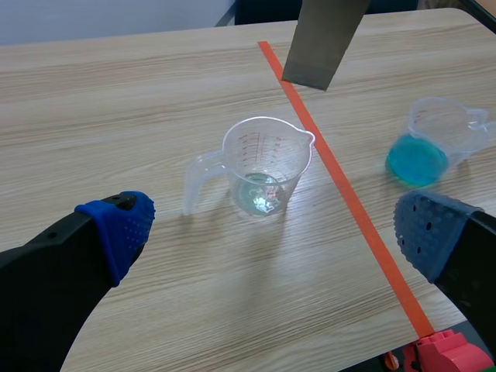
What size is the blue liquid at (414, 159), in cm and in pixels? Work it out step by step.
Real size ≈ 7.0 cm
Edges: (394, 144), (438, 177)
Apparent size = sqrt((438 - 394)^2 + (177 - 144)^2) = 55 px
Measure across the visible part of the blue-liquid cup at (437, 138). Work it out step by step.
Real size ≈ 9.3 cm
Edges: (414, 103), (456, 165)
Apparent size = sqrt((456 - 414)^2 + (165 - 103)^2) = 75 px
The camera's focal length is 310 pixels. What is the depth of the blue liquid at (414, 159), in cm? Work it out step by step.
Depth = focal length * real size / apparent size = 310 * 7.0 / 55 = 39.5 cm
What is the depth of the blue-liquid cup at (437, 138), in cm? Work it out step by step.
Depth = focal length * real size / apparent size = 310 * 9.3 / 75 = 38.4 cm
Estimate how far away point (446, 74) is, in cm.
56.7
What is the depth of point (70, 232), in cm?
7.7
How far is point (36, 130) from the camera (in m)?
0.42
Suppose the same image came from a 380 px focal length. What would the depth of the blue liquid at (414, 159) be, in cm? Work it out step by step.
Depth = focal length * real size / apparent size = 380 * 7.0 / 55 = 48.4 cm
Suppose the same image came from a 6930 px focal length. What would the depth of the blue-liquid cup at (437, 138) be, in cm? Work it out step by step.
Depth = focal length * real size / apparent size = 6930 * 9.3 / 75 = 859.3 cm
